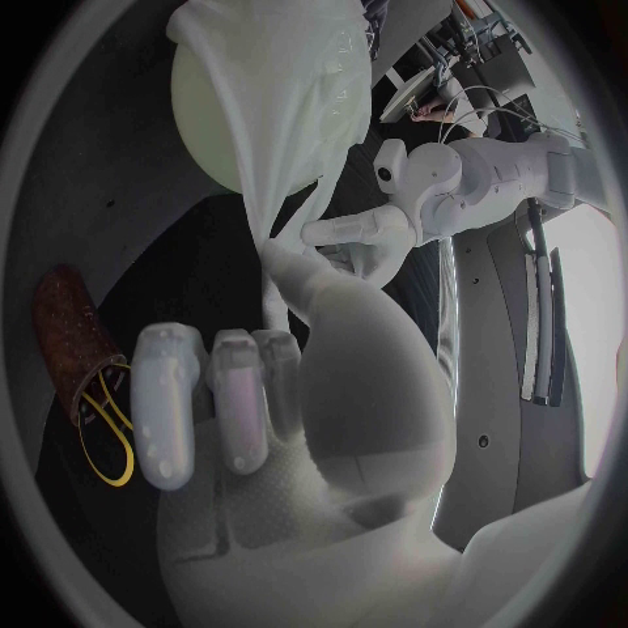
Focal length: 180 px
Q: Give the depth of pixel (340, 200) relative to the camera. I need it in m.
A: 1.019 m
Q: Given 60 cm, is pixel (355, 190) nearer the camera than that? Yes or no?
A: no
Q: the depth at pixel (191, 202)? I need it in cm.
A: 23.1 cm
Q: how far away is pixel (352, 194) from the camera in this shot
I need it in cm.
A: 112.0 cm
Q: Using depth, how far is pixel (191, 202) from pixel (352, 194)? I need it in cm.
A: 115.0 cm
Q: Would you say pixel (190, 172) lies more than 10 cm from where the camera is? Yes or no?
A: yes
